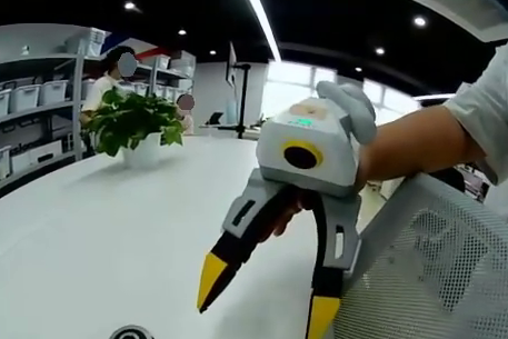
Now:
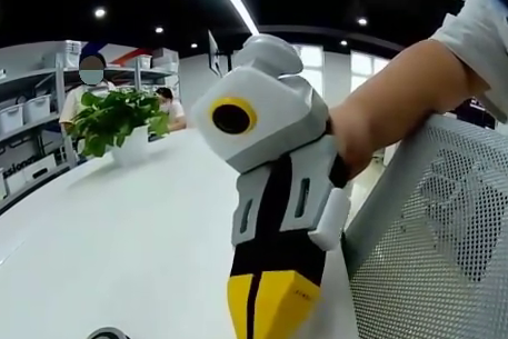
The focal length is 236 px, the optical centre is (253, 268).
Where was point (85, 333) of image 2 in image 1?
[105, 327]
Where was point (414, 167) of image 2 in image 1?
[406, 209]
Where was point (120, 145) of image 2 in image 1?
[134, 147]
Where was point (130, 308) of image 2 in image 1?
[150, 308]
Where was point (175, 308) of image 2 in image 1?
[191, 312]
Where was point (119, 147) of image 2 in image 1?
[132, 149]
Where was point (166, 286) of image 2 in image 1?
[183, 292]
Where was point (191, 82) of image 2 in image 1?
[204, 89]
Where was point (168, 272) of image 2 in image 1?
[184, 280]
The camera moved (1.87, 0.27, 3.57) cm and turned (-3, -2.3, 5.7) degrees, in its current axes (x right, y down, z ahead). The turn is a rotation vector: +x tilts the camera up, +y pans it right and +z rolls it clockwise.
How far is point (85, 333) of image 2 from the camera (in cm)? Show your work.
In image 1: (105, 327)
Lens distortion: too large to triangulate
Depth ≈ 15.9 cm
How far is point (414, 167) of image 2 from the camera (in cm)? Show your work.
In image 1: (406, 209)
Lens distortion: too large to triangulate
Depth ≈ 18.3 cm
